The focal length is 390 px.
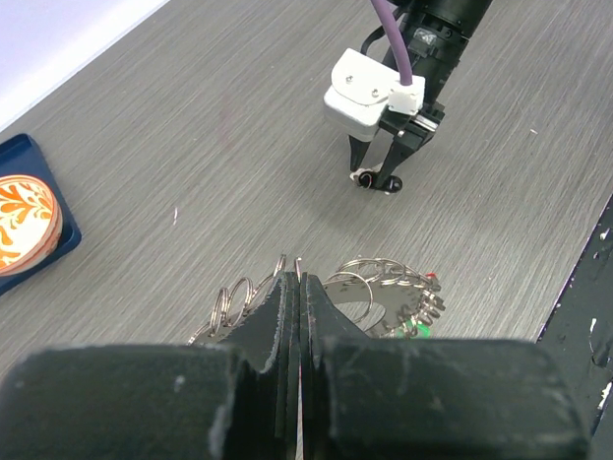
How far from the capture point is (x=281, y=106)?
495 millimetres

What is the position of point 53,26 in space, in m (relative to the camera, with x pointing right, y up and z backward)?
(-0.369, 0.297, -0.559)

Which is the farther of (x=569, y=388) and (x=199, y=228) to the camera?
(x=199, y=228)

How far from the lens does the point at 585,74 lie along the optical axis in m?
0.465

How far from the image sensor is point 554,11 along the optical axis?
52.1 centimetres

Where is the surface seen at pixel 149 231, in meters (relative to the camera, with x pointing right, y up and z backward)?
(-0.176, -0.002, -0.430)

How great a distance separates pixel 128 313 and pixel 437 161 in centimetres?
36.6

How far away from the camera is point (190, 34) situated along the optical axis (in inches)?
23.15

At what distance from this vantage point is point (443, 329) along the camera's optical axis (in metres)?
0.350

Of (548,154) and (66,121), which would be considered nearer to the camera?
(548,154)

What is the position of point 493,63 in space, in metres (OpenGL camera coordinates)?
(0.238, 0.212, -0.489)

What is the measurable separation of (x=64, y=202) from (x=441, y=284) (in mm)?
437

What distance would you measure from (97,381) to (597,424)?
38.8 centimetres

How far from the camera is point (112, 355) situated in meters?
0.034

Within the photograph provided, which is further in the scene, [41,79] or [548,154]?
[41,79]

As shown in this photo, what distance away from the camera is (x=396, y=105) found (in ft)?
0.853

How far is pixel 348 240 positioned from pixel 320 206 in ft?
0.171

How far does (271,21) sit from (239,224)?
347 millimetres

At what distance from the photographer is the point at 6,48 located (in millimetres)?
529

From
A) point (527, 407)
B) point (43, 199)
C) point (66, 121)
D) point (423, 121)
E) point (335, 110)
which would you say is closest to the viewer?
point (527, 407)

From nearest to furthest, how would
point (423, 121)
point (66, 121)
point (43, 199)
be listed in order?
1. point (423, 121)
2. point (43, 199)
3. point (66, 121)

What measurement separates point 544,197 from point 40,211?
0.547 m

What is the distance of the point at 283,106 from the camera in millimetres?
495
